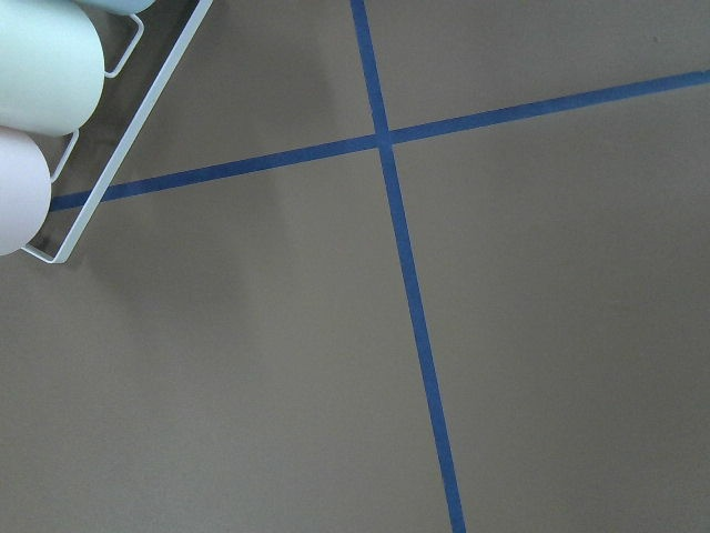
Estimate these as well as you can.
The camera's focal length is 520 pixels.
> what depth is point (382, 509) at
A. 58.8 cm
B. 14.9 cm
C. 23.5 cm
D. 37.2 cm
D. 37.2 cm
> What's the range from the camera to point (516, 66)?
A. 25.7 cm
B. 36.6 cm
B. 36.6 cm
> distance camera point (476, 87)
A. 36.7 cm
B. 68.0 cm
A. 36.7 cm
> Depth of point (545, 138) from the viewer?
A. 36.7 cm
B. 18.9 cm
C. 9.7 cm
A. 36.7 cm
